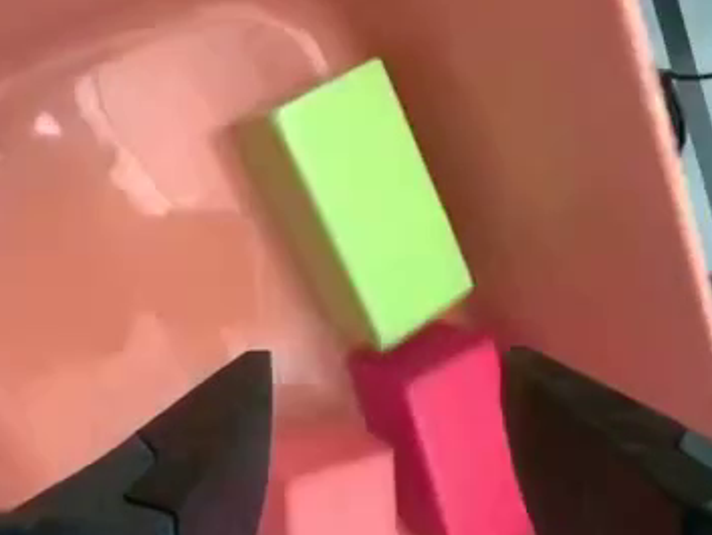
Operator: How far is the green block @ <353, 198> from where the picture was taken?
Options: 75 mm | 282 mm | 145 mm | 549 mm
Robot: 145 mm
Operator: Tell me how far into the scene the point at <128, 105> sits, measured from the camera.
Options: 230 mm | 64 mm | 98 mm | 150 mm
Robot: 150 mm
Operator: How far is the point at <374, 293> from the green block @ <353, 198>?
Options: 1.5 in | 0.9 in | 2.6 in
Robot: 0.9 in
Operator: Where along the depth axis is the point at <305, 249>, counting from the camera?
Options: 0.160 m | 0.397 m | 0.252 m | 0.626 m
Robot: 0.160 m
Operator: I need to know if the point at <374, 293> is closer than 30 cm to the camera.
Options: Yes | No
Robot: Yes
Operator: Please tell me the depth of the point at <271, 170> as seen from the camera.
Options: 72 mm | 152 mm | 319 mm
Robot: 152 mm
